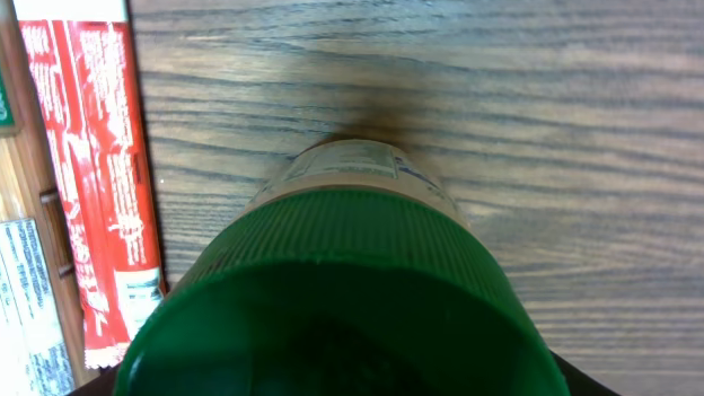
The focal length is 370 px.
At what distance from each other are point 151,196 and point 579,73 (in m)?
0.147

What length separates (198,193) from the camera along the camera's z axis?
0.429ft

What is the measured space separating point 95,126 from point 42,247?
0.046 metres

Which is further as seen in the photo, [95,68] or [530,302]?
[530,302]

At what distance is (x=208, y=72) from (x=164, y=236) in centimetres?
6.3

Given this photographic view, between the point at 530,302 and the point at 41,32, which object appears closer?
the point at 41,32

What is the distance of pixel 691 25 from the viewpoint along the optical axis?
0.349ft

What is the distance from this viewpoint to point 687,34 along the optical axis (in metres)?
0.107

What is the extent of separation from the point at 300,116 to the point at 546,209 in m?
0.089

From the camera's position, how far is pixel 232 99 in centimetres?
12.0

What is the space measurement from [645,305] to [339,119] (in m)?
0.131

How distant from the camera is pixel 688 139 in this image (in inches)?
4.56

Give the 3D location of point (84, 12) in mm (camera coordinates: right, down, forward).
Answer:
(-80, -55, 107)

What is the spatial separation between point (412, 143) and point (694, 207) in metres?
0.097

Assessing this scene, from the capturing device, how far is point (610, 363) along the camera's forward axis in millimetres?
142

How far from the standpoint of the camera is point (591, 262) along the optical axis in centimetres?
13.0

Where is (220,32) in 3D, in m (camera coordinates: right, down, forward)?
(-0.041, -0.052, 0.114)

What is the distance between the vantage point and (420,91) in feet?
0.381

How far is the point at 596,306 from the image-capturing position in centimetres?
13.5

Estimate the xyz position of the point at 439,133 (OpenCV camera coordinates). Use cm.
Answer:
(2.9, -2.1, 12.0)
